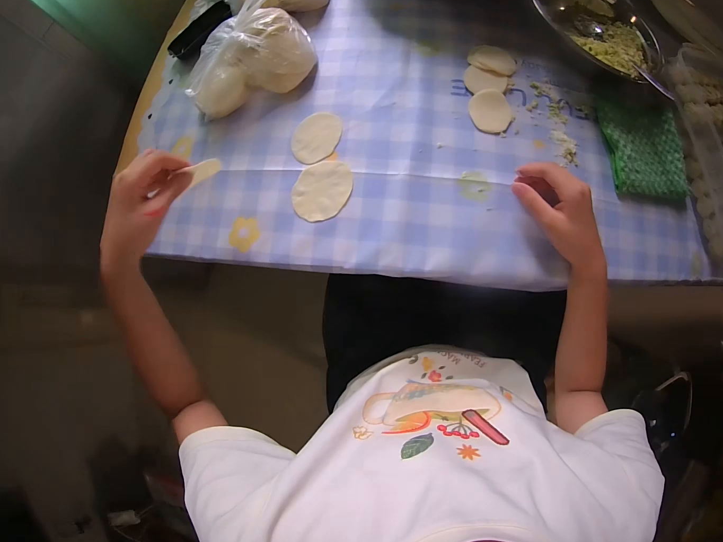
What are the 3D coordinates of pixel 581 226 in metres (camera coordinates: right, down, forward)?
(0.180, -0.034, 0.221)

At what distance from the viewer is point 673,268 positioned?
0.254 m

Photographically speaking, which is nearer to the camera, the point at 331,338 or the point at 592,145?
the point at 592,145

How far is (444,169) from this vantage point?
0.295 meters

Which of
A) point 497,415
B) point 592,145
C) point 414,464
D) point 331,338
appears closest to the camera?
point 414,464

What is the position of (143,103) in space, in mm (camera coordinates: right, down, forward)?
(-334, -244, 361)

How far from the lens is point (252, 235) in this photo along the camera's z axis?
1.037ft

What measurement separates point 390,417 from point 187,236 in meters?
0.282

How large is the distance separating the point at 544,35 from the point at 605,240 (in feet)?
0.865

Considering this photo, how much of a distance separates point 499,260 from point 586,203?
0.098 meters

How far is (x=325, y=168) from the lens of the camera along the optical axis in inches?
12.15

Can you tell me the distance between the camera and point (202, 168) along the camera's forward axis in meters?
0.248

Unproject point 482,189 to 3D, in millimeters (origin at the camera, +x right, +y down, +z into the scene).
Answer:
(114, -76, 287)

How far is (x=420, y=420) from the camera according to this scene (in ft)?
0.839

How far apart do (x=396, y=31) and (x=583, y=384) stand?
1.479ft

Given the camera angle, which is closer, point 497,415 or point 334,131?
point 497,415

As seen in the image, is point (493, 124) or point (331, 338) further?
point (331, 338)

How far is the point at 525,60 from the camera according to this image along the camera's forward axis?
28.8cm

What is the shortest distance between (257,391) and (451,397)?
45.47 inches

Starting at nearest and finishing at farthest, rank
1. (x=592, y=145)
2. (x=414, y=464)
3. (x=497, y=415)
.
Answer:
(x=414, y=464)
(x=497, y=415)
(x=592, y=145)

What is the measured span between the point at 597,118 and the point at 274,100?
0.377 meters

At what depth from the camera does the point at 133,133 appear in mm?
357

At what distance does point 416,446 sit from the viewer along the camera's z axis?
0.698 ft
